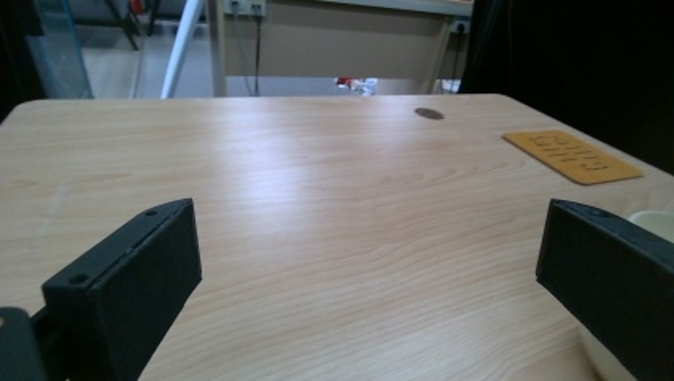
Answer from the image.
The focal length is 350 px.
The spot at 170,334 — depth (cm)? ~19.9 cm
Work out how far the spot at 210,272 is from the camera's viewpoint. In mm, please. ~240 mm
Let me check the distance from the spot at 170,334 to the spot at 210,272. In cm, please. ~4.9 cm
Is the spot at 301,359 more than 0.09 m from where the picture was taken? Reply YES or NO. YES
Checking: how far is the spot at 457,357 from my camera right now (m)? ~0.211 m
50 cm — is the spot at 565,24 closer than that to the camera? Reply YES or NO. NO
